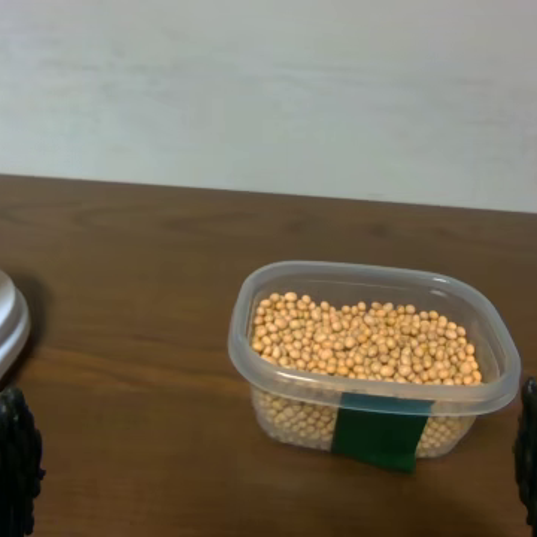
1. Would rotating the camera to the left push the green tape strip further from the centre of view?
yes
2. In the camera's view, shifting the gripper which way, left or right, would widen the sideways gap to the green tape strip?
left
